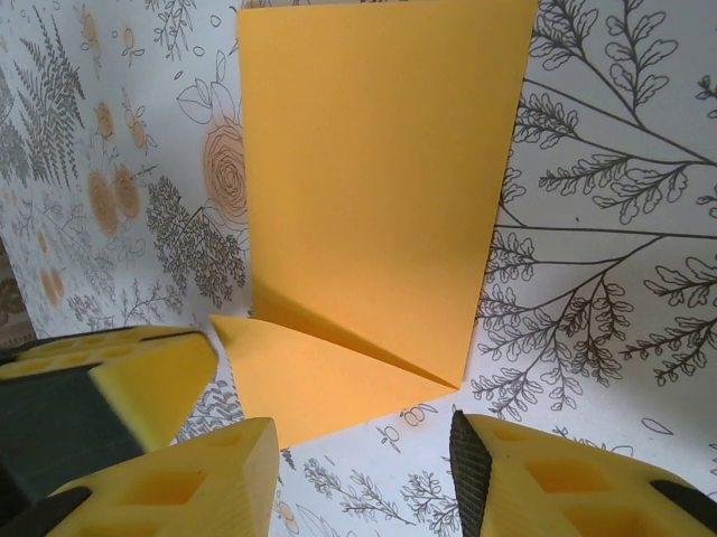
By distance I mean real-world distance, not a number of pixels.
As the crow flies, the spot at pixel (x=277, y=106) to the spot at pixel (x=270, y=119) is 0.2 in.
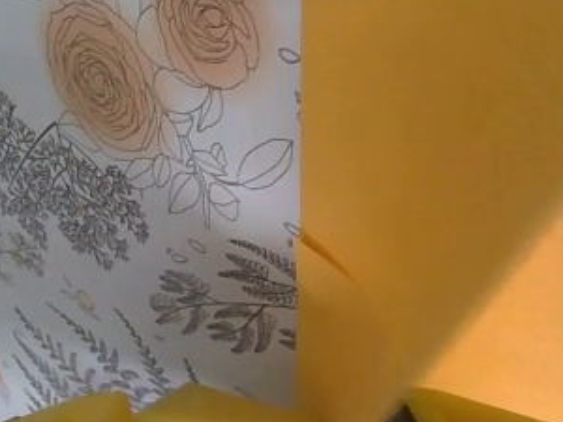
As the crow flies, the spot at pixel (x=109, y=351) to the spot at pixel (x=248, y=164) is 4.6 in.
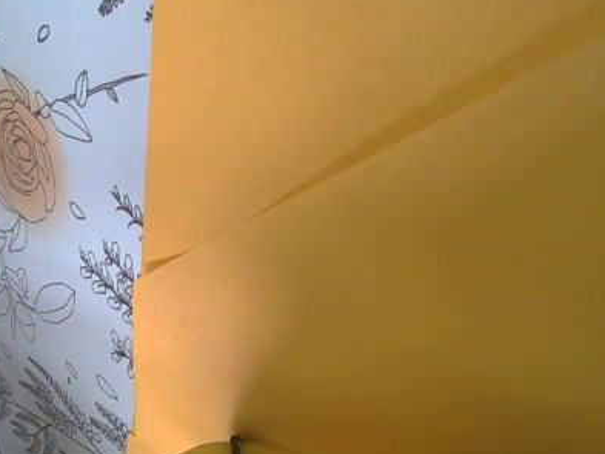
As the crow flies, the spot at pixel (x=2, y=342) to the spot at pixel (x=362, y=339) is 4.4 in.
